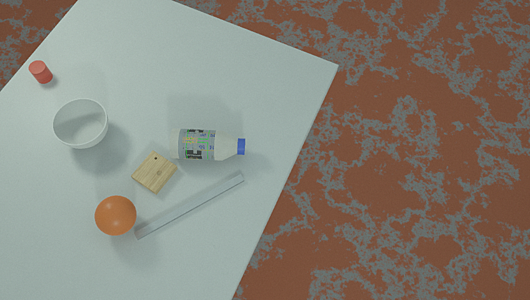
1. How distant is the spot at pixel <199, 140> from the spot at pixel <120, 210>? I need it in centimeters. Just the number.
17.5
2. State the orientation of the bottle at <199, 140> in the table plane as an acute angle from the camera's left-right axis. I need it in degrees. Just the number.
2
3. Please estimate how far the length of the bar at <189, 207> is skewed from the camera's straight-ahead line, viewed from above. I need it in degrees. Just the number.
54
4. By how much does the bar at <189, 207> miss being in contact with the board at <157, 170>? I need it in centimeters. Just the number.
4.4
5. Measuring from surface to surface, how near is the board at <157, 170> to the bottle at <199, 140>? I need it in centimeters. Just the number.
0.6
